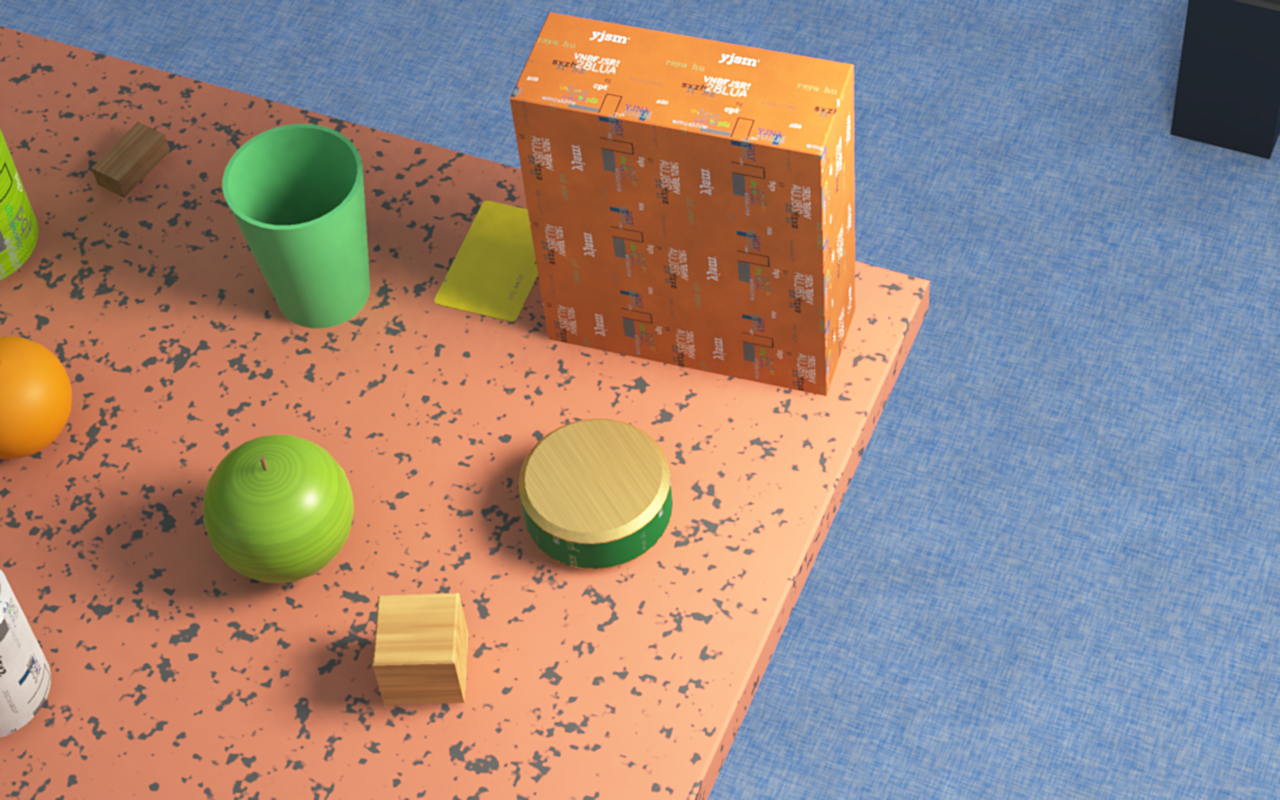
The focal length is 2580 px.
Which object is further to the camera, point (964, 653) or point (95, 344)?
point (964, 653)

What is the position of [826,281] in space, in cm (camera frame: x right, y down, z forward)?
(10.3, -6.6, 142.9)

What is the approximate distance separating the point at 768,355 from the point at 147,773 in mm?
420

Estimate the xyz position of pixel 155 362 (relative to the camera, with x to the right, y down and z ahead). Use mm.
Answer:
(-292, -23, 1558)

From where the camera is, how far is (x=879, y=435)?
103.97 inches

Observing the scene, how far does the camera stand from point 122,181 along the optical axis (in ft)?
5.351

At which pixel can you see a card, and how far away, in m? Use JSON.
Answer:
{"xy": [492, 265], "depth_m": 1.583}

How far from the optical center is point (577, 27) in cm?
140.6

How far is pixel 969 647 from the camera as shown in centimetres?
248.4

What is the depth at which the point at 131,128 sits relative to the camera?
165.4 cm

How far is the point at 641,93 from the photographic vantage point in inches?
54.06

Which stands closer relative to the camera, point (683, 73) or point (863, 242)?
point (683, 73)

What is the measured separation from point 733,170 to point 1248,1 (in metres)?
1.440

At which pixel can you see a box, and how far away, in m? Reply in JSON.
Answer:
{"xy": [690, 199], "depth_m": 1.400}

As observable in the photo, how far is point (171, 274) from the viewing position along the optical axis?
1599mm

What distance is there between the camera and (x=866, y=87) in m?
2.932

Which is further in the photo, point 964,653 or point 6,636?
point 964,653

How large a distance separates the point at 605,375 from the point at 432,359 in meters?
0.105

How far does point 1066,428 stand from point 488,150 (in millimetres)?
738
